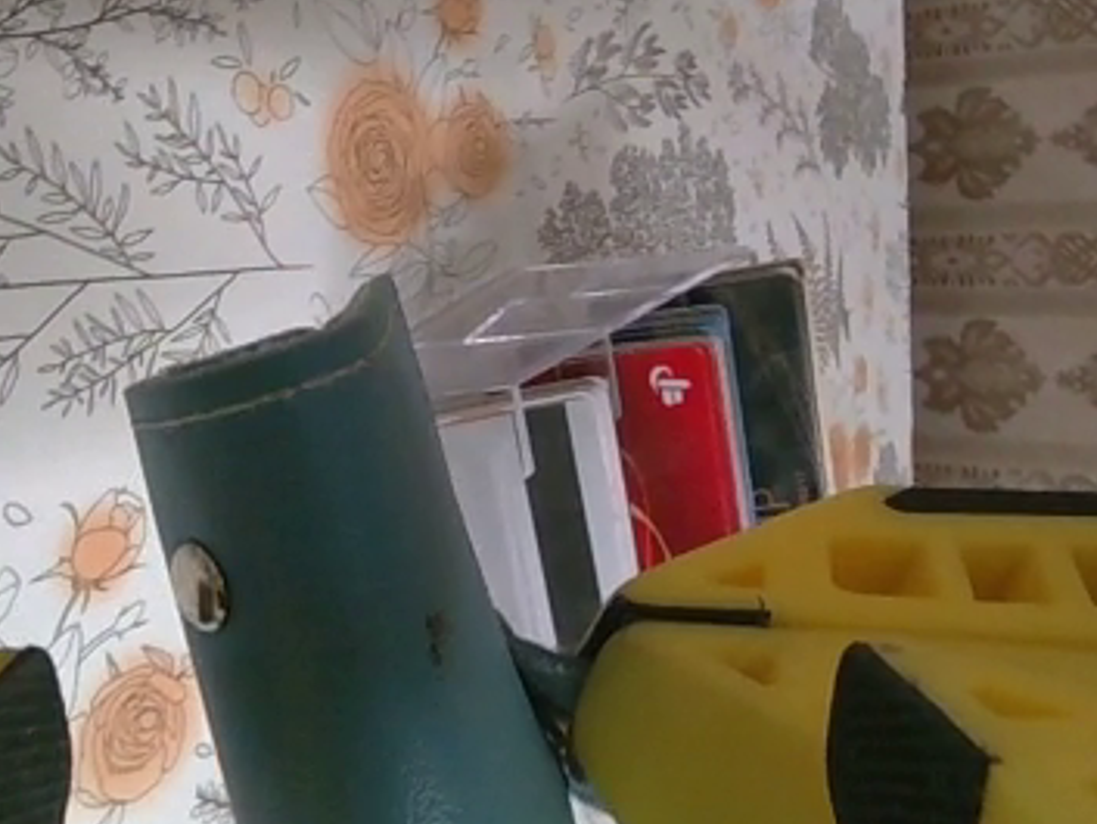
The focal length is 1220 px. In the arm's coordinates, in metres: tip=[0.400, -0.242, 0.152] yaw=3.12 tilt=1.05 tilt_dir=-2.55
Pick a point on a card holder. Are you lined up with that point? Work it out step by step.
Card holder: at (306, 536)
Spot straight below the gripper: (265, 665)
Gap right in the image ≈ 0.002 m
Gap up in the image ≈ 0.011 m
Image right, in the arm's axes = (cos(yaw), sin(yaw)) = (cos(3.12), sin(3.12)) = (-1.000, 0.022)
Image up, in the arm's axes = (-sin(yaw), cos(yaw)) = (-0.022, -1.000)
Move = gap right · image right + gap up · image up = 0.002 · (-1.000, 0.022) + 0.011 · (-0.022, -1.000) = (-0.002, -0.011) m
Goal = tip + move = (0.400, -0.242) + (-0.002, -0.011) = (0.398, -0.253) m
Length of the move = √((-0.002)² + (-0.011)²) = 0.011 m
Lined up (within 0.02 m)? 0.011 < 0.02, so yes
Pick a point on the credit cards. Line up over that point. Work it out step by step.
Credit cards: at (663, 427)
Spot straight below the gripper: (265, 665)
Gap right in the image ≈ 0.200 m
Gap up in the image ≈ 0.006 m
Image right, in the arm's axes = (cos(yaw), sin(yaw)) = (cos(3.12), sin(3.12)) = (-1.000, 0.022)
Image up, in the arm's axes = (-sin(yaw), cos(yaw)) = (-0.022, -1.000)
Move = gap right · image right + gap up · image up = 0.200 · (-1.000, 0.022) + 0.006 · (-0.022, -1.000) = (-0.200, -0.002) m
Goal = tip + move = (0.400, -0.242) + (-0.200, -0.002) = (0.200, -0.244) m
Length of the move = √((-0.200)² + (-0.002)²) = 0.200 m
Lined up already (within 0.02 m)? 0.200 ≥ 0.02, so no
